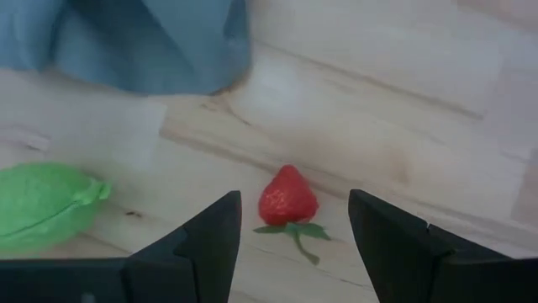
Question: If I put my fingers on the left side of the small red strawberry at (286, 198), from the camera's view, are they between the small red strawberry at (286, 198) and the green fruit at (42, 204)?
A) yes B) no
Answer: A

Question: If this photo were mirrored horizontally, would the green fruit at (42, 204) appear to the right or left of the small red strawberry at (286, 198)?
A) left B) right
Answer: B

